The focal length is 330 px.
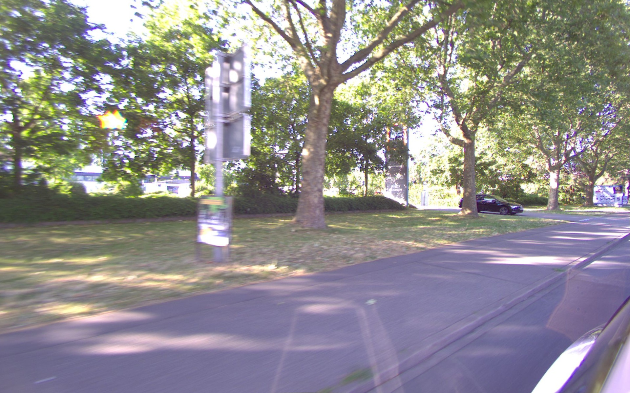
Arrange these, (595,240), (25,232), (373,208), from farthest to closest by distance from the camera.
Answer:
(373,208)
(595,240)
(25,232)

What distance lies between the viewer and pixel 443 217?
1923cm

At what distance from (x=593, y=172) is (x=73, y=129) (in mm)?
55475

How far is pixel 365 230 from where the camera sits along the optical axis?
39.4 ft

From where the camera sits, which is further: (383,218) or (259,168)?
(259,168)

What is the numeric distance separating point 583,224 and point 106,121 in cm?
2524

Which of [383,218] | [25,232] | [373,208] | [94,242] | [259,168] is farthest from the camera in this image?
[373,208]

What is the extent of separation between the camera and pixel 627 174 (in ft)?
185

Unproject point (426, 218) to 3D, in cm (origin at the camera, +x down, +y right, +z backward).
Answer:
(145, 667, -1876)

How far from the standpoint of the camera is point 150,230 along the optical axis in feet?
34.4

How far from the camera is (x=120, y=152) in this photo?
17.4 metres

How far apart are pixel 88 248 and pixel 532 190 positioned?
60.1 meters

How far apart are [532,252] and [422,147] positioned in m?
61.3

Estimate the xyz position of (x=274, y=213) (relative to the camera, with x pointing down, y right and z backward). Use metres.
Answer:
(1.13, -2.08, -18.59)

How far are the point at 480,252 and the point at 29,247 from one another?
11.0m

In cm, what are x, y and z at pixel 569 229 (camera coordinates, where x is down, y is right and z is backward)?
(148, 1074, -1351)

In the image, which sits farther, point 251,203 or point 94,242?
point 251,203

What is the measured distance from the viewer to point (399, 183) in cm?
2895

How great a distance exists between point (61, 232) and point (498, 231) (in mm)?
14945

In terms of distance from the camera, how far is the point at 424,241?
9.11 m

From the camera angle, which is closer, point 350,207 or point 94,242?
point 94,242

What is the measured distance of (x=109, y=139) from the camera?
17402mm

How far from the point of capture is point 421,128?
25625 mm
